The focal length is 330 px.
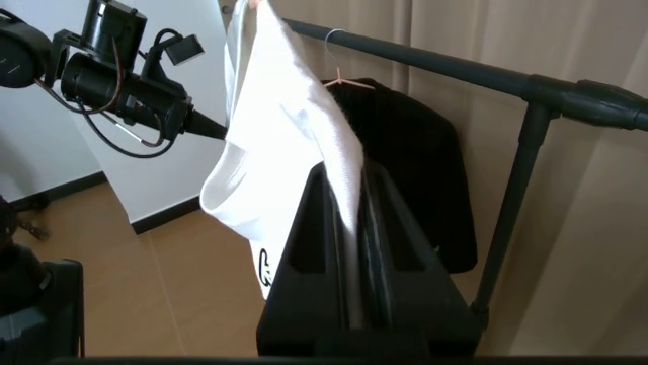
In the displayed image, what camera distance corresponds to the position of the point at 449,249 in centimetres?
72.7

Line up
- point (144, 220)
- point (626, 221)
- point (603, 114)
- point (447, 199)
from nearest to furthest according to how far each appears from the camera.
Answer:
point (603, 114), point (626, 221), point (447, 199), point (144, 220)

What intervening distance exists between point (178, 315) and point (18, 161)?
1.645 metres

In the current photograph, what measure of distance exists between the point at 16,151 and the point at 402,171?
2.589 m

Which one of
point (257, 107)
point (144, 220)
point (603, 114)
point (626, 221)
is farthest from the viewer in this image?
point (144, 220)

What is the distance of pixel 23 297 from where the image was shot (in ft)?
1.528

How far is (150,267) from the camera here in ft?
5.914

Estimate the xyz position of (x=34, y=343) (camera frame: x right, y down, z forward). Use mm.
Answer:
(-393, 216, 435)

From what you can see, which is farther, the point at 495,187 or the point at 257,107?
the point at 495,187

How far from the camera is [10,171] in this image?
2.121m

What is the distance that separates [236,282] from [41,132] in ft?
5.592

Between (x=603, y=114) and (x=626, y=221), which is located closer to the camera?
(x=603, y=114)

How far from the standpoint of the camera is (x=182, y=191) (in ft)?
6.934

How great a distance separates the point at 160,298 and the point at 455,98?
5.417 ft

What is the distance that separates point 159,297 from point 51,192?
1.411 meters

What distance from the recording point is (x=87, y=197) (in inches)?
93.88

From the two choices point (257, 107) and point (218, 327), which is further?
point (218, 327)

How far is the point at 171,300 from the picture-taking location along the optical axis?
1.608m

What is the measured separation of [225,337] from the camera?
1.425 meters

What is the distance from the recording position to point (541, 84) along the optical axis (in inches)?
11.59

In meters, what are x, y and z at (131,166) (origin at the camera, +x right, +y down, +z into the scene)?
(-1.126, -0.100, 1.882)

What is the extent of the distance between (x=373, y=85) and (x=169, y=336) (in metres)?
1.445

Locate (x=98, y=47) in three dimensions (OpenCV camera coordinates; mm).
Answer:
(-265, -161, 377)
